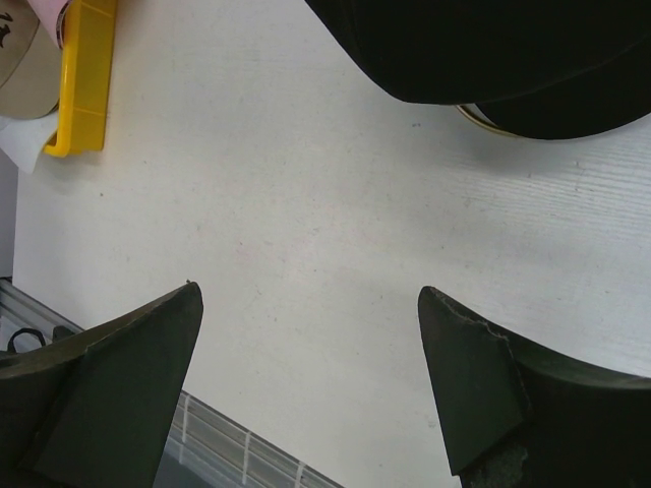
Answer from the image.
[request] Given the spot at pixel (x=83, y=273) and the black cap at (x=488, y=51), return the one farther from the camera.
[reply] the spot at pixel (x=83, y=273)
[request] The spot at pixel (x=210, y=419) from the black cap at (x=488, y=51), distance (millimetres)?
[reply] 475 mm
[request] Tell me the distance between the camera and the spot at pixel (x=274, y=226). Report lengths in millimetres.
[reply] 407 mm
[request] Check whether the spot at pixel (x=267, y=33) lies at a greater depth than the spot at pixel (x=177, y=465).
[reply] no
[request] If I'm looking through this camera, how far away is the spot at pixel (x=117, y=469) (millimetres)?
[reply] 91 mm
[request] How far does the camera sit from the spot at pixel (x=608, y=194) (millimetres)?
[reply] 264 mm
[request] Estimate depth: the spot at pixel (x=210, y=419). Report lengths in millimetres.
[reply] 473 mm
[request] What is the distance between the spot at pixel (x=267, y=33) and the spot at pixel (x=274, y=226), measured point to point (millimetres)?
[reply] 195 mm
